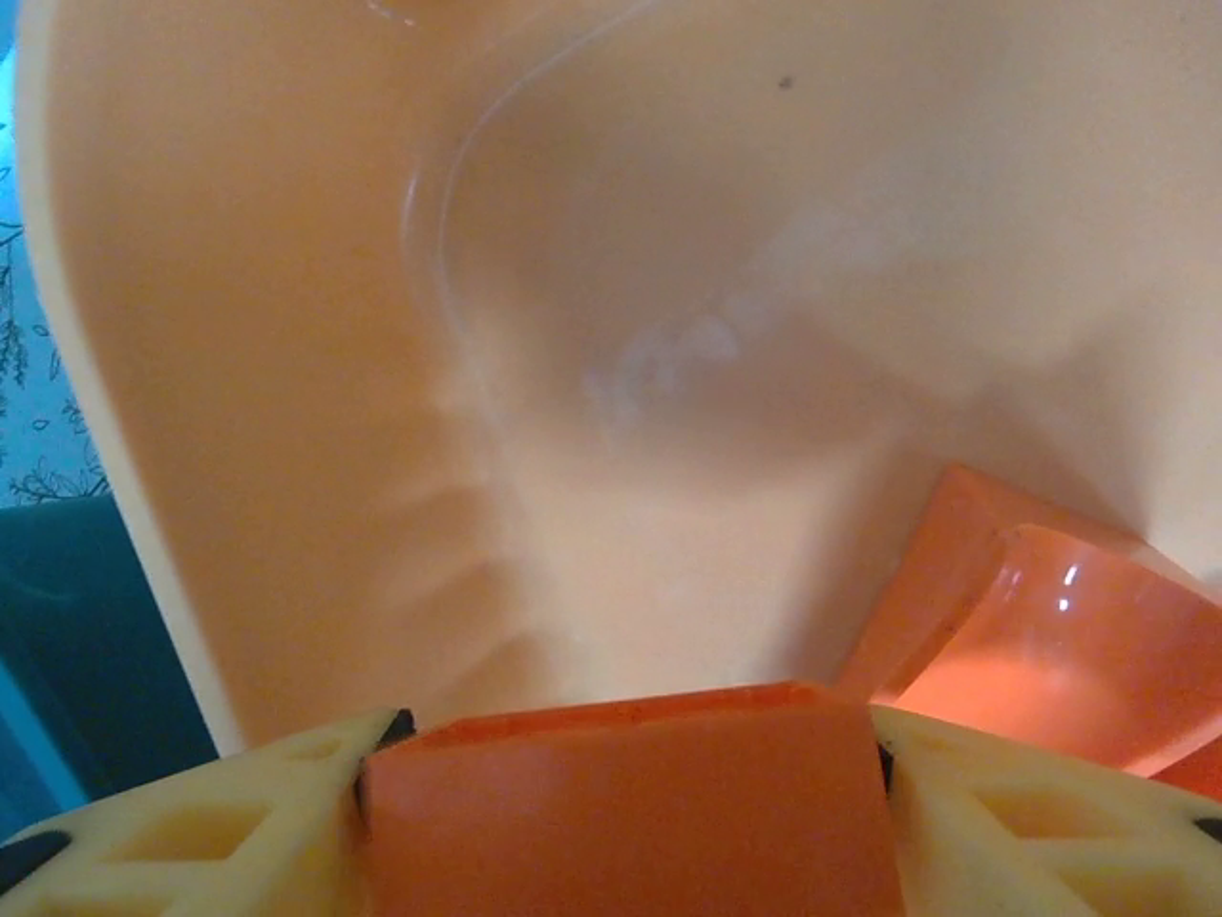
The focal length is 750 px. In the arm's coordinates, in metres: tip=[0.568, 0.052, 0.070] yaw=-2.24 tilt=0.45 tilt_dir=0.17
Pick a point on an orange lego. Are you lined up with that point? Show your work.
Orange lego: at (631, 814)
Going straight down, the gripper lands at: (626, 742)
Error right in the image ≈ 0.010 m
Error up in the image ≈ 0.009 m (measured parallel to the ground, though from here the point appears below the landing spot)
Image right, in the arm's axes = (cos(yaw), sin(yaw)) = (cos(-2.24), sin(-2.24)) = (-0.620, -0.784)
Image up, in the arm's axes = (-sin(yaw), cos(yaw)) = (0.784, -0.620)
Move = error right · image right + error up · image up = 0.010 · (-0.620, -0.784) + 0.009 · (0.784, -0.620) = (0.001, -0.013) m
New position = tip + move = (0.568, 0.052) + (0.001, -0.013) = (0.569, 0.039) m
Length of the move = √(0.001² + (-0.013)²) = 0.013 m
Lined up (within 0.02 m)? 0.013 < 0.02, so yes
